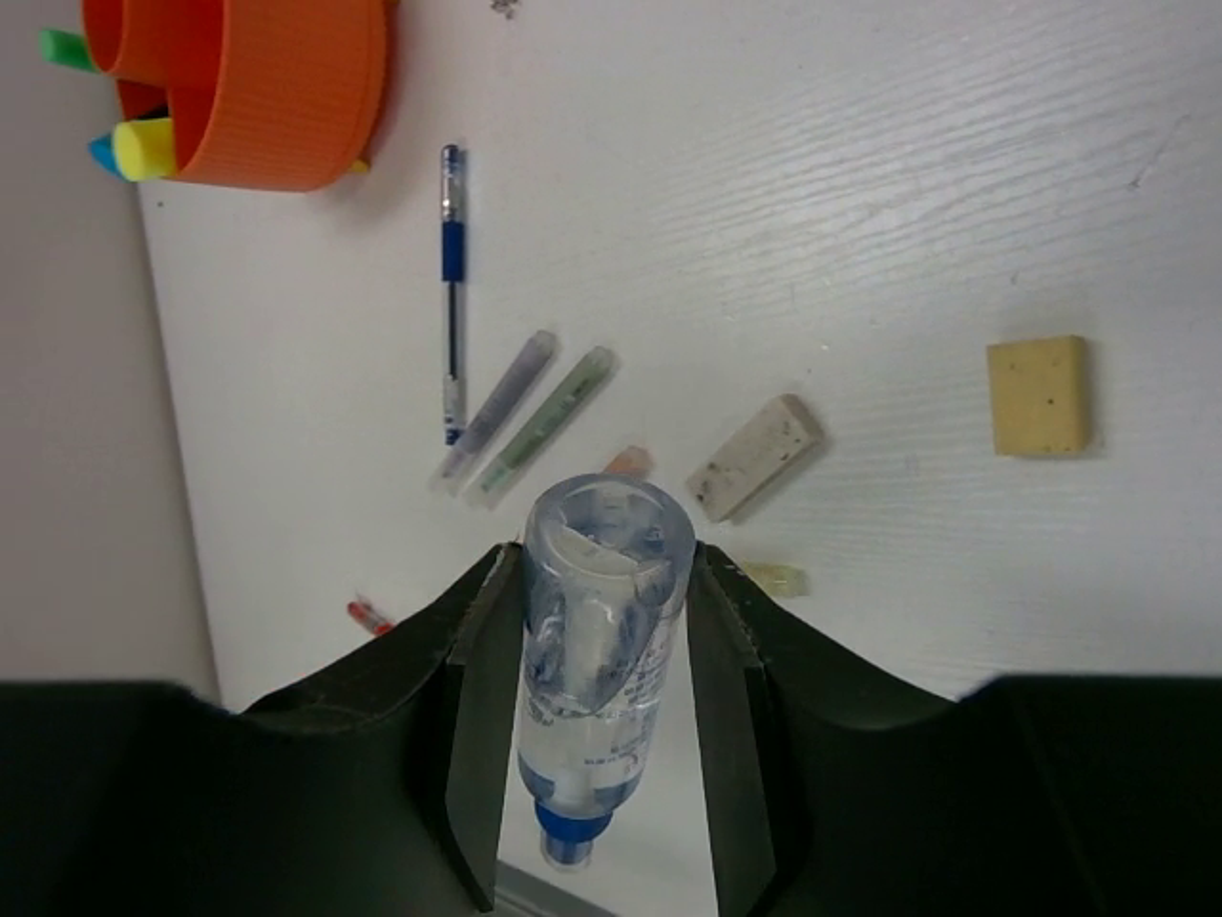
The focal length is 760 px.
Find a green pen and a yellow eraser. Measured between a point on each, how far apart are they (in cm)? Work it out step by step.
Green pen: pixel (592, 371), depth ≈ 32.1 cm
Yellow eraser: pixel (1037, 377), depth ≈ 20.6 cm
Difference across the image ≈ 12.5 cm
Depth difference = 32.1 - 20.6 = 11.5 cm
Total distance = sqrt(difference across the image^2 + depth difference^2) = sqrt(12.5^2 + 11.5^2) = 17.0 cm
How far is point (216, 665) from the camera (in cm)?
68.3
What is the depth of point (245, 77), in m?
0.33
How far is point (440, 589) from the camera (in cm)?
42.6
